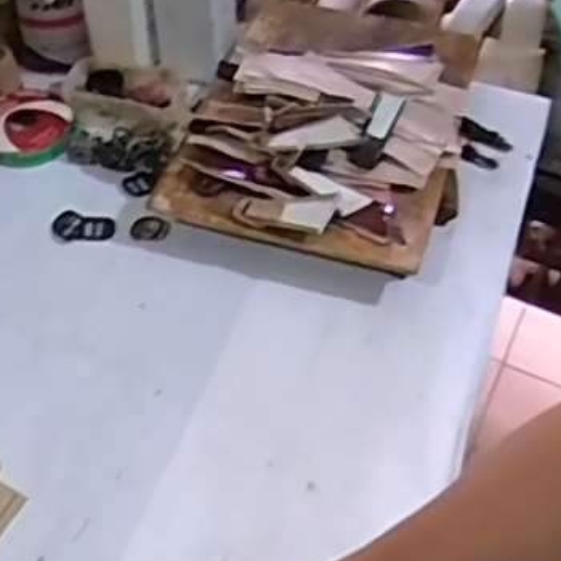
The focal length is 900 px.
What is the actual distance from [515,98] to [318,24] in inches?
9.34

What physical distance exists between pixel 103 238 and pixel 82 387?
6.70 inches

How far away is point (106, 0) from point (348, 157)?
1.067ft

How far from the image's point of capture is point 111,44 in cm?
99.0

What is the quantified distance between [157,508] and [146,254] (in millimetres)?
252

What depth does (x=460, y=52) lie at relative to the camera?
1017mm

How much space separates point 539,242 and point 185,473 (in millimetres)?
791

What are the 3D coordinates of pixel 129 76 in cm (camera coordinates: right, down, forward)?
(-17.1, -23.0, 100.7)

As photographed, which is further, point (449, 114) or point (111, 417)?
point (449, 114)

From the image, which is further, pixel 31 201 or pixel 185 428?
pixel 31 201

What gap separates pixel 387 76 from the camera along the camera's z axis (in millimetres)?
944

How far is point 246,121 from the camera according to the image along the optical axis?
871 millimetres

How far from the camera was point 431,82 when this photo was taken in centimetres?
94.8

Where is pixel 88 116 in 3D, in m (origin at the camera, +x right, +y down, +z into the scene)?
(-0.206, -0.177, 0.964)

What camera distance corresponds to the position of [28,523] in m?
0.705

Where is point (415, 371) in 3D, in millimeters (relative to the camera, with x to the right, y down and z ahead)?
(118, 78, 792)

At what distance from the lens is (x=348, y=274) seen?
83.8cm

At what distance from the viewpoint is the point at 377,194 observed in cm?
84.1

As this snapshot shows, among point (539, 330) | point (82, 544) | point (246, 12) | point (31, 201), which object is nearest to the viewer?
point (82, 544)

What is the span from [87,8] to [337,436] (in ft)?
1.773

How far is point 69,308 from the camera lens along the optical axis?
0.824 meters

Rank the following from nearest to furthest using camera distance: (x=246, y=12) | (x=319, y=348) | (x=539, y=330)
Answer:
1. (x=319, y=348)
2. (x=246, y=12)
3. (x=539, y=330)

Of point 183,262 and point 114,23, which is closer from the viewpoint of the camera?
point 183,262
